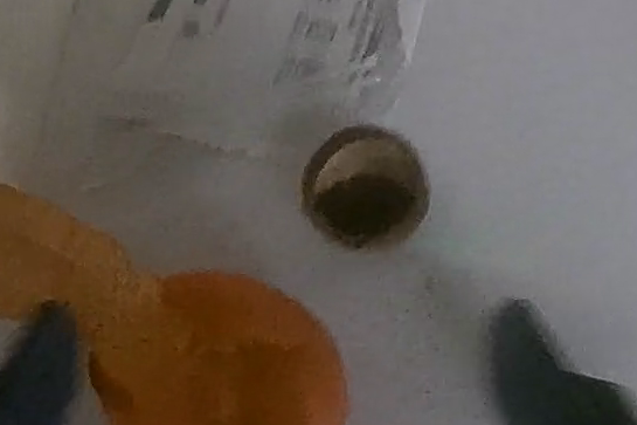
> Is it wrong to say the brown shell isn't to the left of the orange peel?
no
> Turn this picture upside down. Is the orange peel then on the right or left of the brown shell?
right
